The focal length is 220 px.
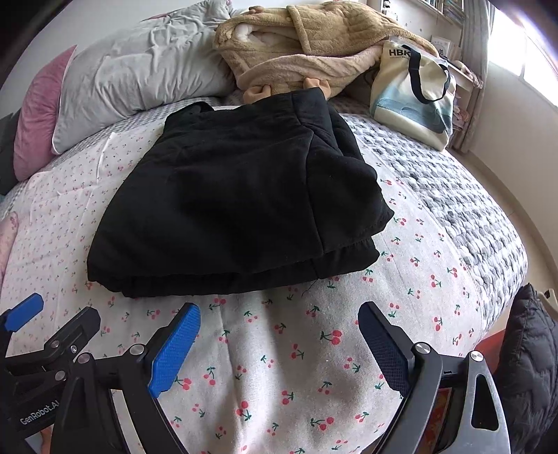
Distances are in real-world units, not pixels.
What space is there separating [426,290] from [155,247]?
0.222 m

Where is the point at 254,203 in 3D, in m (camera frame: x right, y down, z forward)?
(-0.015, -0.024, 0.125)

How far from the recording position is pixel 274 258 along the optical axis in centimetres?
13.0

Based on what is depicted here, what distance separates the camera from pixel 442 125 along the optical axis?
33.4 cm

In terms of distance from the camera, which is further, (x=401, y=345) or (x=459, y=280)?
(x=459, y=280)

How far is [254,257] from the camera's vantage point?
130 millimetres

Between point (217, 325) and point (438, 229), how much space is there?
0.823 ft

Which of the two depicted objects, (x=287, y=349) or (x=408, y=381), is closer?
(x=408, y=381)

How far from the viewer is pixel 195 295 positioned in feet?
0.525

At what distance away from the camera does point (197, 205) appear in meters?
0.131

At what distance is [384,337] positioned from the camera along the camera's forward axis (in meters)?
0.085

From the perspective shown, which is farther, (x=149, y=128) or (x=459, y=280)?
(x=149, y=128)

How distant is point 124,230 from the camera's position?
0.124 m

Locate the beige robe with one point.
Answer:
(314, 45)

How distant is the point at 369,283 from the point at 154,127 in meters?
0.500

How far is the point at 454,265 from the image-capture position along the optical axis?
0.173 m

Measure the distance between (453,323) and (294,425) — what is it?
0.160 metres

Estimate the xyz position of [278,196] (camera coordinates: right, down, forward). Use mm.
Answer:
(-1, -28, 124)
